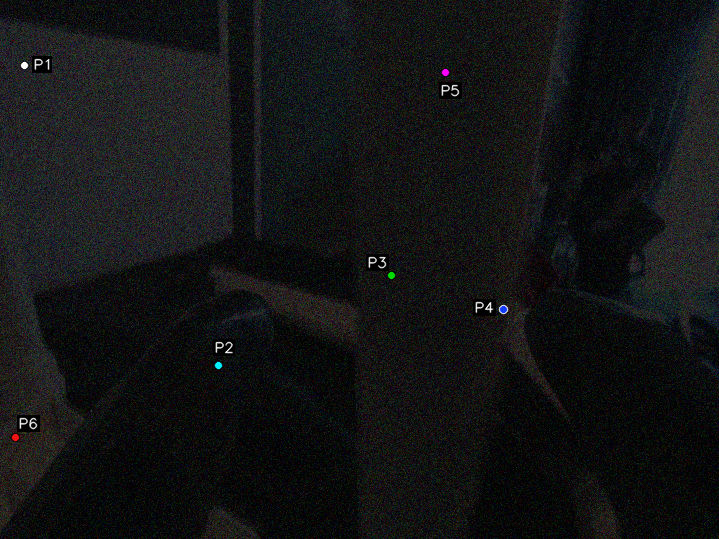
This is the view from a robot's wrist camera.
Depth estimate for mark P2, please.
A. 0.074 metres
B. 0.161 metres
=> A
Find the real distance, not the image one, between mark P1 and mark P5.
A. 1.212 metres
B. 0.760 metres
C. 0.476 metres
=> B
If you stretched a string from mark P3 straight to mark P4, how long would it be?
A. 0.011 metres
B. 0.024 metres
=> B
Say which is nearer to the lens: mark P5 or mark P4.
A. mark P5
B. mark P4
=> A
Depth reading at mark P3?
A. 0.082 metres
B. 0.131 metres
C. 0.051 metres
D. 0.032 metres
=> A
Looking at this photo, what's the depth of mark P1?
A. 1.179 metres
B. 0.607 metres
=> B
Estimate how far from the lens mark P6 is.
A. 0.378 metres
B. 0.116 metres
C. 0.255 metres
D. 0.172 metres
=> A
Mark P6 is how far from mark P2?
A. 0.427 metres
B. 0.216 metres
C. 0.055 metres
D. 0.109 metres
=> A
